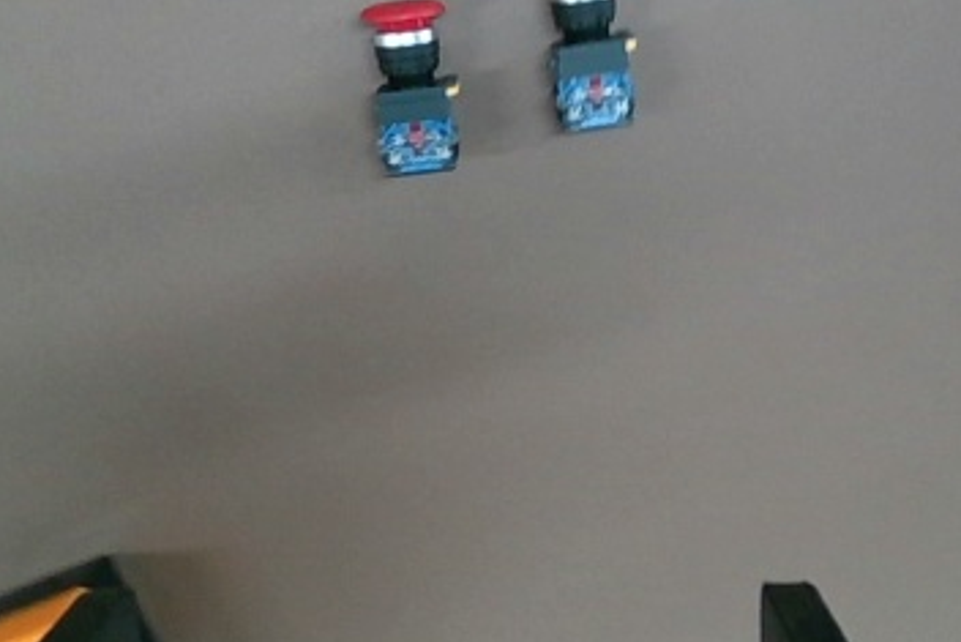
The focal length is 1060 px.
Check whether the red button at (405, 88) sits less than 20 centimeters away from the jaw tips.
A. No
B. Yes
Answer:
A
